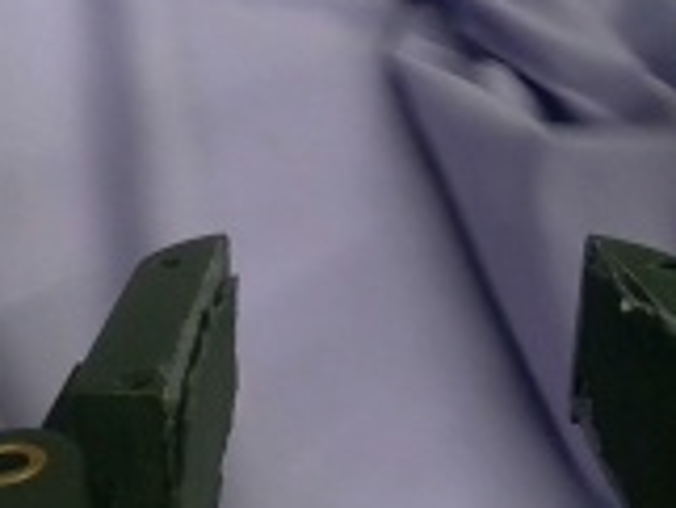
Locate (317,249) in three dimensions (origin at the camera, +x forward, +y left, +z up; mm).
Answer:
(195, 5, 1)

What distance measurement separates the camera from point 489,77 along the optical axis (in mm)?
238

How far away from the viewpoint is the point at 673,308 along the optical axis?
3.26 inches

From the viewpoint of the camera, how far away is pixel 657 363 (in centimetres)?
8.1

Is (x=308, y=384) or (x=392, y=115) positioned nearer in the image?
(x=308, y=384)

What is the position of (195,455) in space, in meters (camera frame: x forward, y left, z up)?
(0.077, 0.012, -0.017)

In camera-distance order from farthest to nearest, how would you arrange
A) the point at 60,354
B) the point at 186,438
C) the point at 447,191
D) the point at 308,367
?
the point at 447,191 > the point at 308,367 > the point at 60,354 > the point at 186,438

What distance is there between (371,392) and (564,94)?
101mm

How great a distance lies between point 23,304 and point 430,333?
85 millimetres

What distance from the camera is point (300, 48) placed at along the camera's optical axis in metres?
0.227

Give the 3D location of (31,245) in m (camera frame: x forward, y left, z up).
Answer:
(0.167, 0.056, 0.002)

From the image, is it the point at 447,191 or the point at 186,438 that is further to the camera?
the point at 447,191

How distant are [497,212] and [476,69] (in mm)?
55

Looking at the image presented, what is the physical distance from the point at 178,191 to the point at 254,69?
4.4cm

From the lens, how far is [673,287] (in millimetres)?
88

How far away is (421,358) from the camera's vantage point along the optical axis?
0.192m

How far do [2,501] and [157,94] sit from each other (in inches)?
5.82

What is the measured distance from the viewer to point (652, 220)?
0.624 ft

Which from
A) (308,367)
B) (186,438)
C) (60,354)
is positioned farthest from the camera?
(308,367)

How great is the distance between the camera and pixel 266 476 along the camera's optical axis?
163mm

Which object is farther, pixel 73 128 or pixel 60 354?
pixel 73 128

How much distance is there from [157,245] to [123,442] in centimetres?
11.1

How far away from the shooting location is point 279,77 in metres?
0.219
